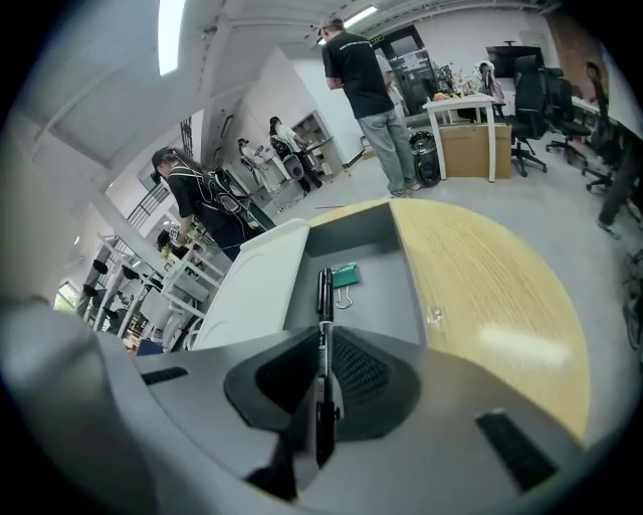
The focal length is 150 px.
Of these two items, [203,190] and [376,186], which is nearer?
[203,190]

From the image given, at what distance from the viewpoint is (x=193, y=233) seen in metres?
3.293

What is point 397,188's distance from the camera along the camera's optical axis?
1.243m

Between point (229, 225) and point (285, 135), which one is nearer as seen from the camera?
point (229, 225)

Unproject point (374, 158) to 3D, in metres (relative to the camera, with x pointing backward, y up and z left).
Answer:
(-2.604, 1.880, -0.952)

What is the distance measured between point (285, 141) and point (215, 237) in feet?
7.046

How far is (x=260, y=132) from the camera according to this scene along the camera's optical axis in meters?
3.182

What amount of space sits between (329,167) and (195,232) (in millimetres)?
3825

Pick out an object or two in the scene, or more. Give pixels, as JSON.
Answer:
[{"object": "green binder clip", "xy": [344, 276]}, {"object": "black pen", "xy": [324, 302]}]

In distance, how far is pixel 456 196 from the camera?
3.388 ft

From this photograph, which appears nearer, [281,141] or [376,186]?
[376,186]

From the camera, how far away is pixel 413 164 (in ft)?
3.928

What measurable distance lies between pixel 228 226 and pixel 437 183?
2.012 meters

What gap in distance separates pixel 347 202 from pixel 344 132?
1930 millimetres

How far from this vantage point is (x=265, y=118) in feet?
9.032

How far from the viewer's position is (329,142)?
2530 millimetres

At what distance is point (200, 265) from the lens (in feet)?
9.045

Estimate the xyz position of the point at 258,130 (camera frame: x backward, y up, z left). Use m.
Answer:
(-3.144, 3.296, 1.800)
